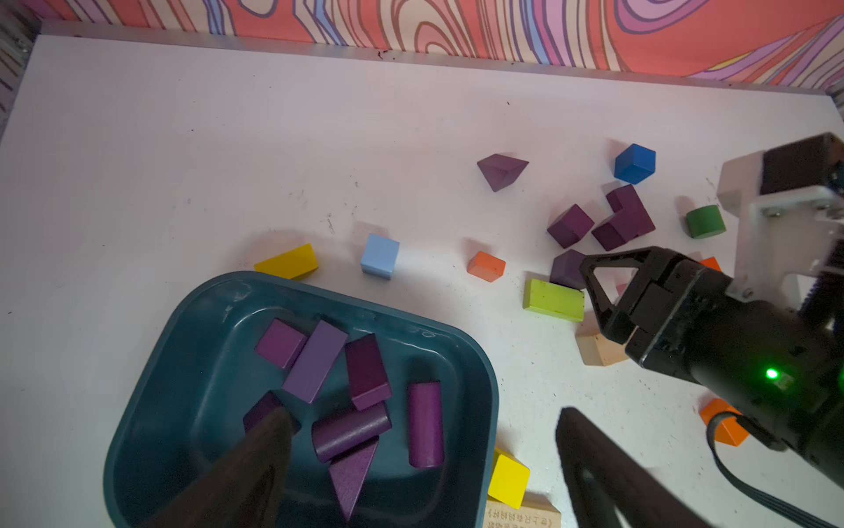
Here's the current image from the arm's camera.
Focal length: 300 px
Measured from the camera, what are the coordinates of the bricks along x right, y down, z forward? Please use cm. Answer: [-4.5, 8.6, 24.3]
